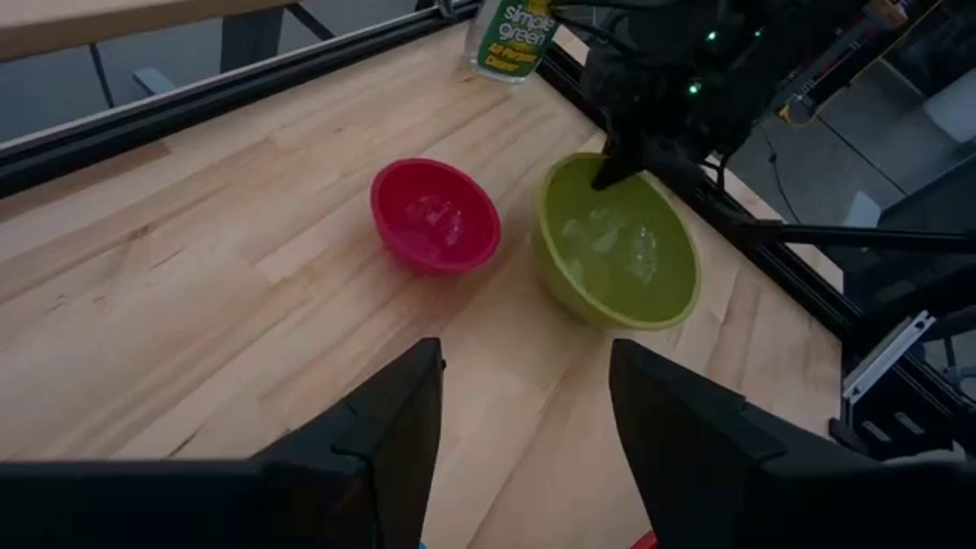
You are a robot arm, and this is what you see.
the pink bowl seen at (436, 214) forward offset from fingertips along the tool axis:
37 cm
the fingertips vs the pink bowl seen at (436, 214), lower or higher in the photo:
Lower
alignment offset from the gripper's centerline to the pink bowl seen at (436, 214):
Left: 6 cm, then down: 5 cm
